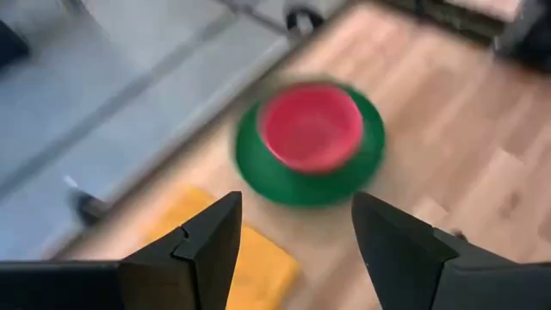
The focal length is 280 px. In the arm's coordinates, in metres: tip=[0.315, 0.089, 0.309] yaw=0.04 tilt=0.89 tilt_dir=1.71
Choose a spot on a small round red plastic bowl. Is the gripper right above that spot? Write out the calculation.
Small round red plastic bowl: at (311, 125)
Going straight down, the gripper lands at: (315, 288)
Gap right in the image ~ 0.011 m
Gap up in the image ~ 0.248 m
Image right, in the arm's axes = (cos(yaw), sin(yaw)) = (cos(0.04), sin(0.04)) = (0.999, 0.040)
Image up, in the arm's axes = (-sin(yaw), cos(yaw)) = (-0.040, 0.999)
Move = gap right * image right + gap up * image up = 0.011 * (0.999, 0.040) + 0.248 * (-0.040, 0.999) = (0.001, 0.248) m
Target = tip + move = (0.315, 0.089) + (0.001, 0.248) = (0.316, 0.337) m
Length of the move = sqrt(0.001**2 + 0.248**2) = 0.248 m
Lined up (within 0.02 m)? 0.248 >= 0.02, so no
